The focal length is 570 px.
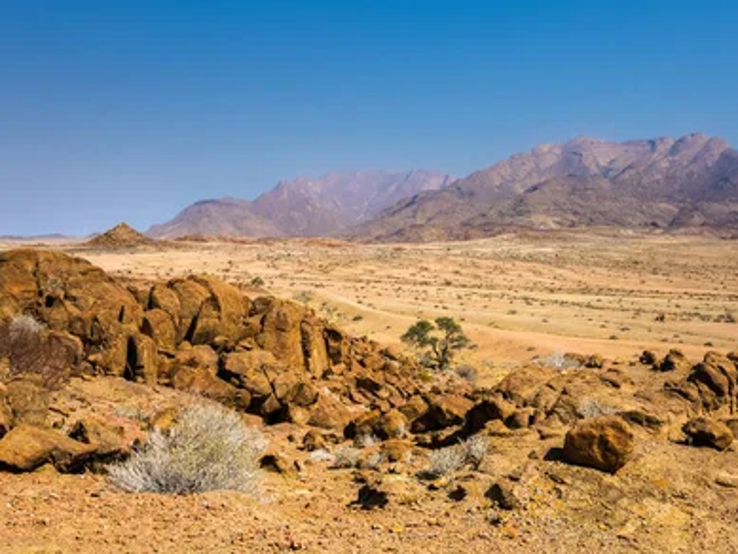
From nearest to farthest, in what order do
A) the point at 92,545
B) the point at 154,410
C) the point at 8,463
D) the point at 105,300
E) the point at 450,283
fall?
the point at 92,545 → the point at 8,463 → the point at 154,410 → the point at 105,300 → the point at 450,283

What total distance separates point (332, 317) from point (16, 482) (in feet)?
90.5

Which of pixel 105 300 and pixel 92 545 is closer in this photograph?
pixel 92 545

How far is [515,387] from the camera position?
11303mm

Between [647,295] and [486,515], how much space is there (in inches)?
2026

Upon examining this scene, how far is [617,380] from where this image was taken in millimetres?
11770

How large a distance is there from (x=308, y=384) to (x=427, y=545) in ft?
22.2

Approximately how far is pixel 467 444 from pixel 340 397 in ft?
20.8

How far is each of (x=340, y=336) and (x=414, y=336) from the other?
10.2 meters

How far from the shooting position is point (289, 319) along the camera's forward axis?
15583mm

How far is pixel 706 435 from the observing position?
8.61 meters

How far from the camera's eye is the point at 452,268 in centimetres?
7663

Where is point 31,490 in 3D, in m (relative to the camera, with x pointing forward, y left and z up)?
(6.48, 3.59, -2.28)

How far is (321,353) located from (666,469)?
981cm

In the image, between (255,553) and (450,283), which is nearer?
(255,553)

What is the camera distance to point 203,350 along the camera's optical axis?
13.5 metres

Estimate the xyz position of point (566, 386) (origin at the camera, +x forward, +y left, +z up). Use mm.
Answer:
(11271, -4000, -2202)

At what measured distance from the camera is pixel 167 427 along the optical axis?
8.63m

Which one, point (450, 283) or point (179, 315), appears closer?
point (179, 315)

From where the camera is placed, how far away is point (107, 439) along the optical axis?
7709 mm

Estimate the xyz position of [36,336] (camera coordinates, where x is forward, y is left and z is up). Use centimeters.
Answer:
(1124, 621, -111)

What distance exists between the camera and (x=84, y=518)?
5968 mm

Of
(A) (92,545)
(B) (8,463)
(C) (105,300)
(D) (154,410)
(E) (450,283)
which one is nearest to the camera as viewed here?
(A) (92,545)
